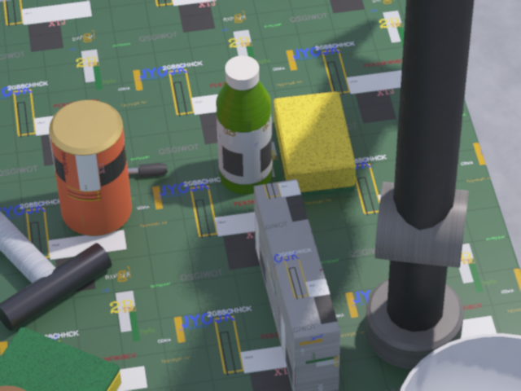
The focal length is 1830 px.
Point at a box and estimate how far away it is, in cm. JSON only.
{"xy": [296, 287], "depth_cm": 154.7}
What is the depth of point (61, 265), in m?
1.650
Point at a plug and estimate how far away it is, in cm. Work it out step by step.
Location: (149, 169)
Edge pixels: (128, 171), (166, 168)
Apparent span = √((166 − 128)² + (171 − 168)²) = 38 px
Physical span ≈ 3.6 cm
Depth = focal length × physical span ÷ apparent span = 1830 × 3.6 ÷ 38 = 173.4 cm
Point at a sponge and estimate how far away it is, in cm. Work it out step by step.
Location: (314, 143)
Edge pixels: (279, 151), (348, 138)
Apparent span = √((348 − 279)² + (151 − 138)²) = 70 px
Physical span ≈ 6.7 cm
Depth = focal length × physical span ÷ apparent span = 1830 × 6.7 ÷ 70 = 175.2 cm
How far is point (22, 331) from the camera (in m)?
1.600
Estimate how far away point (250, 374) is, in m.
1.599
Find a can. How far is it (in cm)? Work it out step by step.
Location: (90, 167)
Edge pixels: (55, 172), (126, 163)
Apparent span = √((126 − 55)² + (172 − 163)²) = 72 px
Physical span ≈ 6.4 cm
Depth = focal length × physical span ÷ apparent span = 1830 × 6.4 ÷ 72 = 162.7 cm
